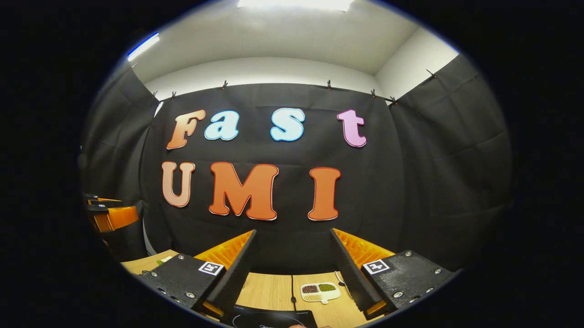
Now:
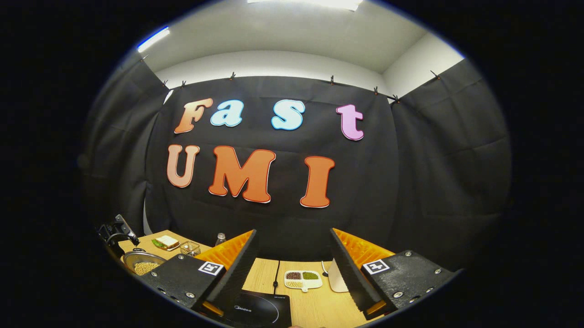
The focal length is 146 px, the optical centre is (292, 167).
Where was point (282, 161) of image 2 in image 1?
[285, 175]
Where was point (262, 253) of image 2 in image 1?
[273, 269]
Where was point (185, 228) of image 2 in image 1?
[188, 249]
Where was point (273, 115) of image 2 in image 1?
[272, 125]
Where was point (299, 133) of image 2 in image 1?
[300, 144]
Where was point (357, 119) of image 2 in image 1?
[358, 125]
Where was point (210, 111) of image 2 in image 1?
[203, 124]
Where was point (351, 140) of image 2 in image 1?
[355, 147]
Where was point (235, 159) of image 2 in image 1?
[235, 175]
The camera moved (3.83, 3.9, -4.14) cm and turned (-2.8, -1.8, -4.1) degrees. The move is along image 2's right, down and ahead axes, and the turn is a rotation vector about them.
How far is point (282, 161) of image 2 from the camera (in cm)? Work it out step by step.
Match in image 1: (285, 175)
Lens distortion: small
With the camera's turn undone = (285, 175) rotated by (2.8, 1.8, 4.1) degrees = (289, 168)
Disparity in x = 289 - 282 = 7 px, too small to triangulate
Depth ≈ 69.9 cm
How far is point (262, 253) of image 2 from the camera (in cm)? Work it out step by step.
Match in image 1: (273, 269)
Lens distortion: too large to triangulate
Depth ≈ 63.8 cm
